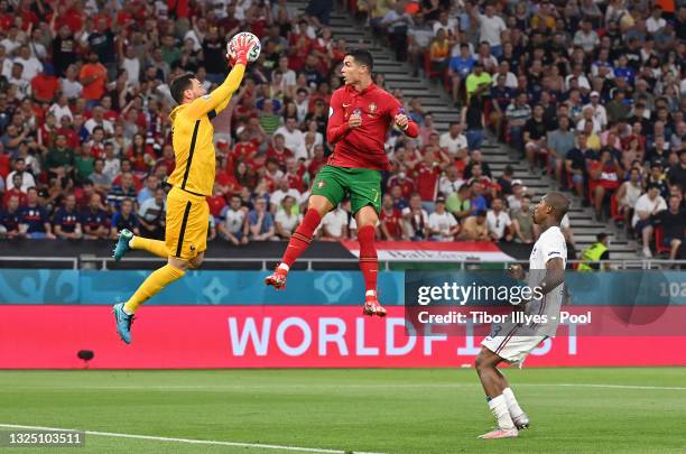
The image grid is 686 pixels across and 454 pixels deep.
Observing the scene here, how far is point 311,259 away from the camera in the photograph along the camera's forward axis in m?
26.2

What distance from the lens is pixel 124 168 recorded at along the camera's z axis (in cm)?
2767

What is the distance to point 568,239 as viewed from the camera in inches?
1200

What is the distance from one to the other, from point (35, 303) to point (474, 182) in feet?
34.3

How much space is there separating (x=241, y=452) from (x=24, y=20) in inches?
858

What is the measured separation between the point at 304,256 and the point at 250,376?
4738mm

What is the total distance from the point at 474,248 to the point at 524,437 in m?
16.6

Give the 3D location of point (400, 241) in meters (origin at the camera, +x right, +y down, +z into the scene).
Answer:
(1.15, 0.29, 28.34)

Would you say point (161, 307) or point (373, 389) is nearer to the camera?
point (373, 389)

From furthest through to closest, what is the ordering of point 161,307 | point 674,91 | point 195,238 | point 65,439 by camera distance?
point 674,91
point 161,307
point 195,238
point 65,439

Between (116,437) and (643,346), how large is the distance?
17.0m

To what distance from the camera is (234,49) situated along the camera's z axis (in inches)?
590

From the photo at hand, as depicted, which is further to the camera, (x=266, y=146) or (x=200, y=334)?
(x=266, y=146)

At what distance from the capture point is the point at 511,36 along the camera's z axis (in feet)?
118

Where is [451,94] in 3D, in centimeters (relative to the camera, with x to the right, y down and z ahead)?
(272, -332, 3566)

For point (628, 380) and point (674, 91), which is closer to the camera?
point (628, 380)

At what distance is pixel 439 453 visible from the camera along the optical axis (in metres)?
11.0

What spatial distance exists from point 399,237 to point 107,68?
7.50 m

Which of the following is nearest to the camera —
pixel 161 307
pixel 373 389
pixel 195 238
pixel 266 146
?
pixel 195 238

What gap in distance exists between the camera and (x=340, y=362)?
2588 cm

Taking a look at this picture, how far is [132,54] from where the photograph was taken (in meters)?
31.0

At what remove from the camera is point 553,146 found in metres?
33.9

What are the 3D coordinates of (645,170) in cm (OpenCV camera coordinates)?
(698, -130, 3281)
